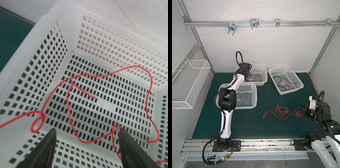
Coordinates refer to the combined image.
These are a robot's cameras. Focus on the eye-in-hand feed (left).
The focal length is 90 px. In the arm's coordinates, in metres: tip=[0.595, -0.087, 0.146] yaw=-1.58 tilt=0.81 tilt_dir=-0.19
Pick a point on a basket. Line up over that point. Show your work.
Basket: pixel (2, 81)
Where the gripper would land: (75, 124)
Offset right in the picture ≈ -0.103 m
Offset up in the picture ≈ 0.057 m
Picture right, in the arm's axes = (cos(yaw), sin(yaw)) = (cos(-1.58), sin(-1.58)) = (-0.009, -1.000)
Picture up, in the arm's axes = (-sin(yaw), cos(yaw)) = (1.000, -0.009)
Move = offset right * picture right + offset up * picture up = -0.103 * (-0.009, -1.000) + 0.057 * (1.000, -0.009) = (0.058, 0.102) m
Target = tip + move = (0.595, -0.087) + (0.058, 0.102) = (0.653, 0.015) m
Length of the move = sqrt(0.058^2 + 0.102^2) = 0.117 m
Already lined up (within 0.02 m)? 0.117 >= 0.02, so no
